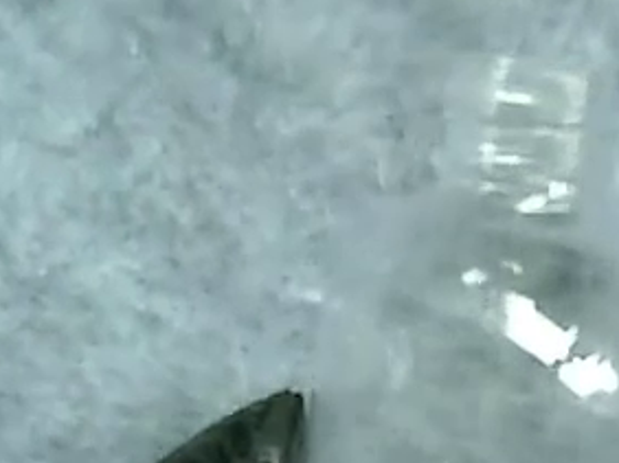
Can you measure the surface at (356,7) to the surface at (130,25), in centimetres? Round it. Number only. 3
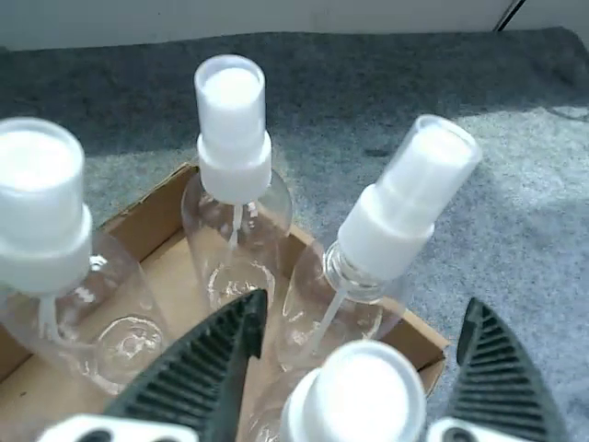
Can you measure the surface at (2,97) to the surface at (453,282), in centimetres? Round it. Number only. 32
